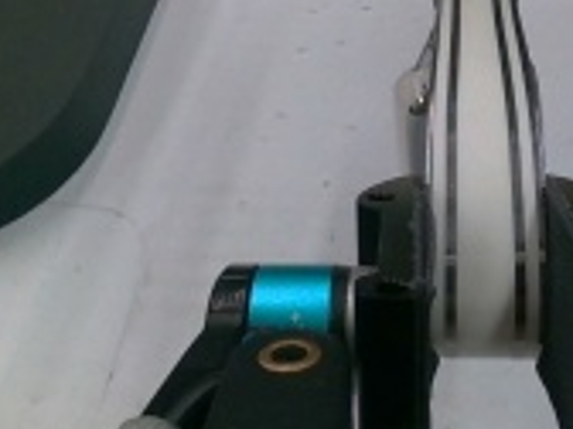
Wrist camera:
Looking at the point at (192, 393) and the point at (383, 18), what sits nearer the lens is the point at (192, 393).
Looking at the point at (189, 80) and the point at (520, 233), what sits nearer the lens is the point at (520, 233).
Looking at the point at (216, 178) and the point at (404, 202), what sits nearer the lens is the point at (404, 202).
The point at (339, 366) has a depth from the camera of 6.6 cm.
